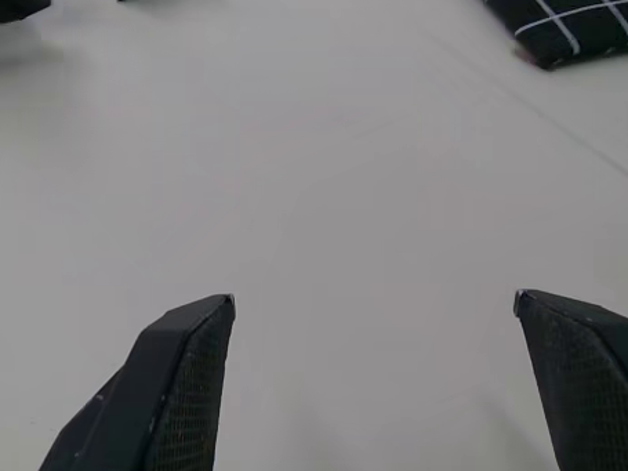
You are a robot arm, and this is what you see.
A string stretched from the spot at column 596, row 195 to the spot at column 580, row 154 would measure 2.9 centimetres.
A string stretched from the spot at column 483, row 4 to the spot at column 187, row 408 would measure 36.3 centimetres.
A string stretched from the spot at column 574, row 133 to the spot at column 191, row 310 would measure 25.1 centimetres.
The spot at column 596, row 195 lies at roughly 24.6 centimetres from the camera.
